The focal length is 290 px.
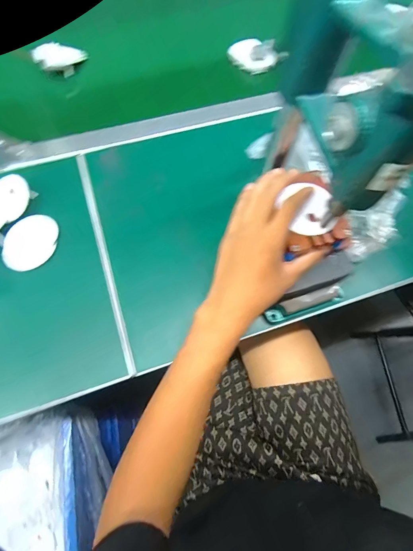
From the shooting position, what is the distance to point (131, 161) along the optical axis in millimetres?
424

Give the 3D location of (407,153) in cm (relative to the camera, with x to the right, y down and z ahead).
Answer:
(12.2, -7.4, 17.8)

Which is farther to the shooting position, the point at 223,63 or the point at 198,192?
the point at 223,63

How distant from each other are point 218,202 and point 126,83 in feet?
1.421

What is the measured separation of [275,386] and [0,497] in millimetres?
589

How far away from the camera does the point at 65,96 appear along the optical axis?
0.627m

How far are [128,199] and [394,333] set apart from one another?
0.988 metres

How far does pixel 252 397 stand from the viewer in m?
0.476

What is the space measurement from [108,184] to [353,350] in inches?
40.12

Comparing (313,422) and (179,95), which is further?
(179,95)

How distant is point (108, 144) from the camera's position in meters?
0.447

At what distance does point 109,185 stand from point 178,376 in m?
0.283

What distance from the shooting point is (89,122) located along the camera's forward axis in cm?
66.2

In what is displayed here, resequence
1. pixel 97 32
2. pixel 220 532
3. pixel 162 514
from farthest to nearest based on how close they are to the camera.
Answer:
pixel 97 32
pixel 220 532
pixel 162 514

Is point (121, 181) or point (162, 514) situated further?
point (121, 181)

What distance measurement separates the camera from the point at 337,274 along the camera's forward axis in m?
0.335

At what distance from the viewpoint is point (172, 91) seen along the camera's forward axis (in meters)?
0.655

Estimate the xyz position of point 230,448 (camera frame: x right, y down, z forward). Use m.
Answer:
(0.035, 0.250, 0.423)

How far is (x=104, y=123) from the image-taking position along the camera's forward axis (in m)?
0.669

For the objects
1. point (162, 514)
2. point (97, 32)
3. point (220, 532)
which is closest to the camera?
point (162, 514)

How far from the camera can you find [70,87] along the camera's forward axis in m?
0.629

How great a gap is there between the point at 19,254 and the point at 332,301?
0.412 m

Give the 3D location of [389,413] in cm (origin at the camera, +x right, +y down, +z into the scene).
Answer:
(62.3, 46.9, 99.9)
